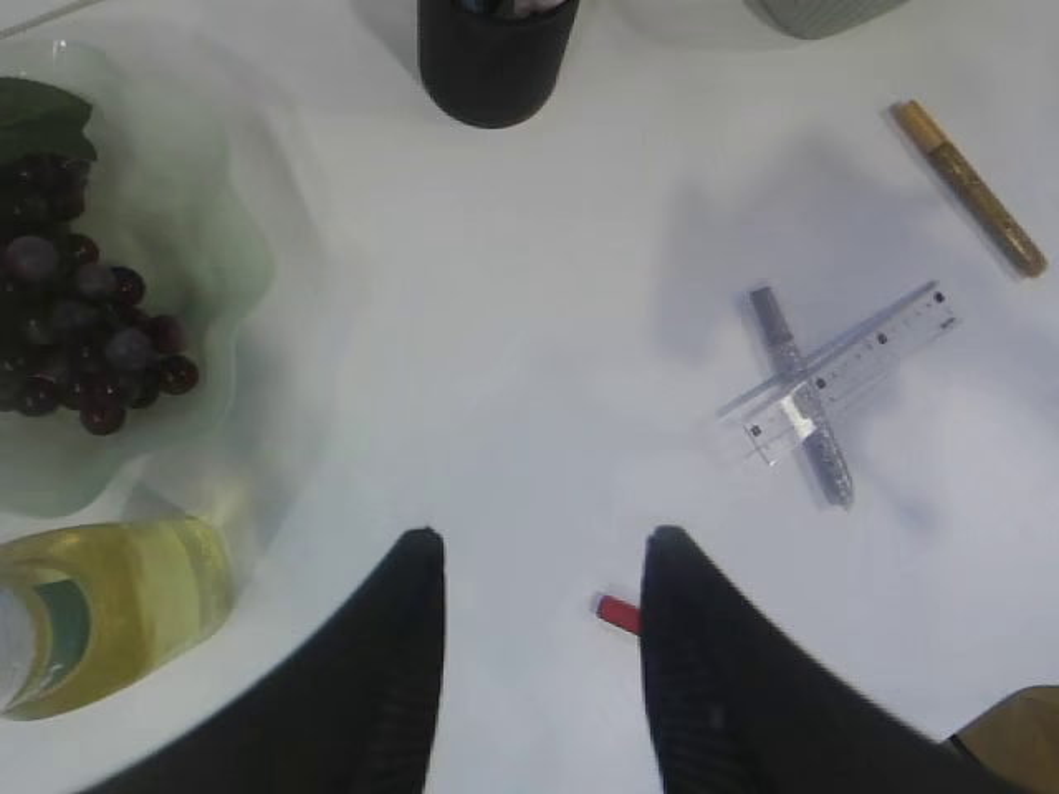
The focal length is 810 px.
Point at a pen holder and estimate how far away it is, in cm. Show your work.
Pixel: (487, 66)
Endpoints: (419, 64), (560, 64)
Apparent size = 560 − 419 = 141 px
Real size ≈ 7.6 cm
Distance = focal length × real size / apparent size = 810 × 7.6 / 141 = 43.7 cm
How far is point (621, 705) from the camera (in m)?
0.421
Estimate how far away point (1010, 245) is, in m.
0.485
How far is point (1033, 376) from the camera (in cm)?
48.0
